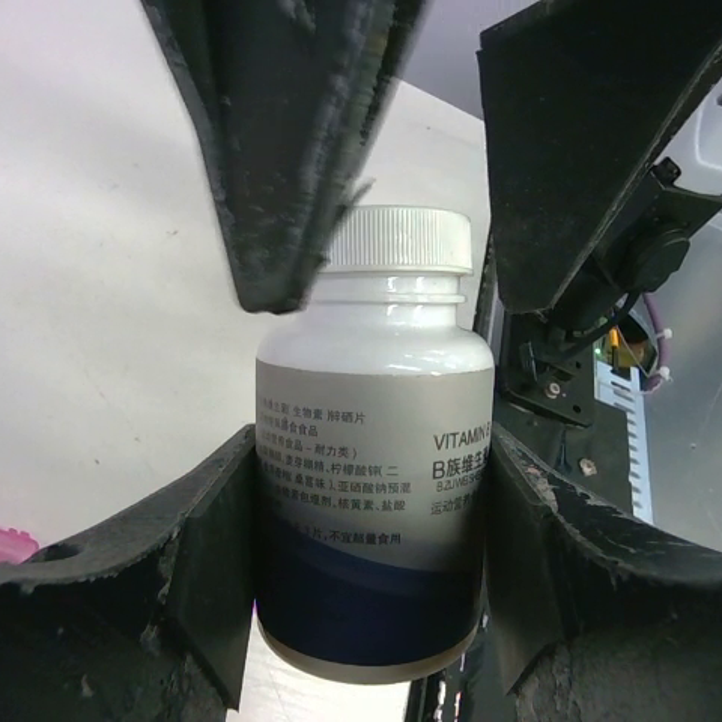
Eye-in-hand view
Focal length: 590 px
What width must the gripper clear to close on the bottle, in centimeters?
4.5 cm
Need to know how long the bottle is before moving on. (in centimeters)
8.5 cm
Please report the distance between the lens and the bottle. (in centimeters)
10.1 cm
